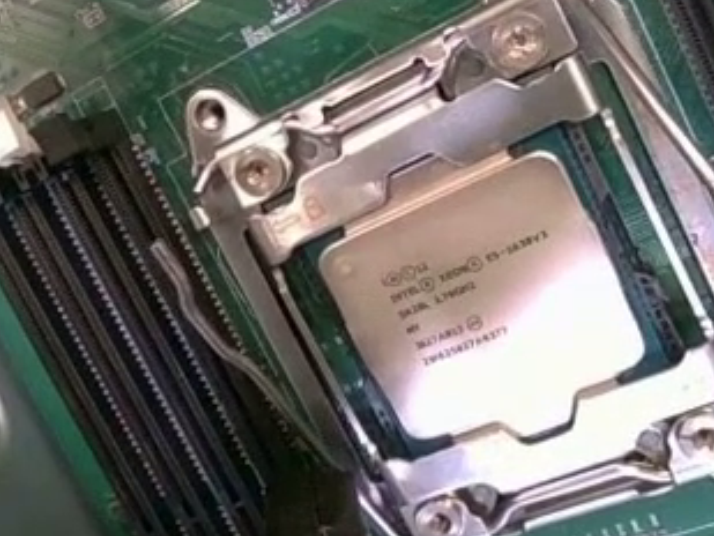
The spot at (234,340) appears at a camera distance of 0.17m.
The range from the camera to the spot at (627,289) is 0.15m.
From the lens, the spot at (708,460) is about 0.16m away.
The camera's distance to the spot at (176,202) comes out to 0.16m.
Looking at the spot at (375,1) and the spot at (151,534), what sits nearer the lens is the spot at (375,1).
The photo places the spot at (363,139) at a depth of 0.15m.
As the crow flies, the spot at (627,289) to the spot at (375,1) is 0.06m.
